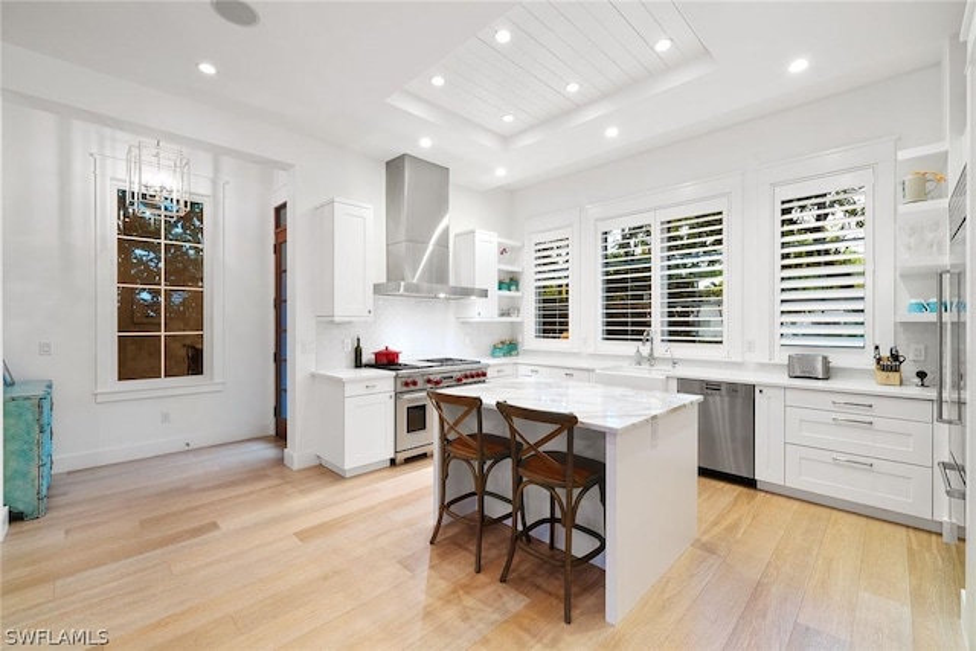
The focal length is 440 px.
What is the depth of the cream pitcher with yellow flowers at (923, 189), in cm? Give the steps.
Edge pixels: (901, 181), (945, 181)
Real span: about 30.5 cm
Span in pixels = 945 - 901 = 44 px
Depth = focal length * real span / span in pixels = 440 * 30.5 / 44 = 305.0 cm
